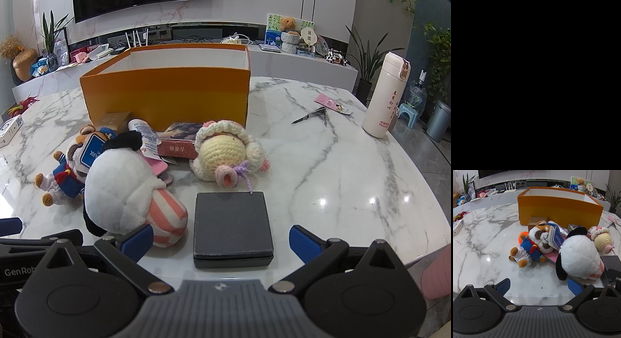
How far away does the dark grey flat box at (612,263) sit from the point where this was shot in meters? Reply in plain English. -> Close to 0.178 meters.
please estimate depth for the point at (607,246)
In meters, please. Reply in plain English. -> Its depth is about 0.189 meters.
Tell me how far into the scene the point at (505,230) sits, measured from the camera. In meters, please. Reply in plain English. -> Looks like 0.329 meters.
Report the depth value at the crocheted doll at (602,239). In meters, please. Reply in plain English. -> It's about 0.190 meters away.
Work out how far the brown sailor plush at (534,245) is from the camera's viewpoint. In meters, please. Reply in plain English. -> Somewhere near 0.203 meters.
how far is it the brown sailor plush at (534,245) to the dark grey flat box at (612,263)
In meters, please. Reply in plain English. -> It's about 0.192 meters.
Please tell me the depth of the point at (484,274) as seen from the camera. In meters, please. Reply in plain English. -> 0.209 meters.
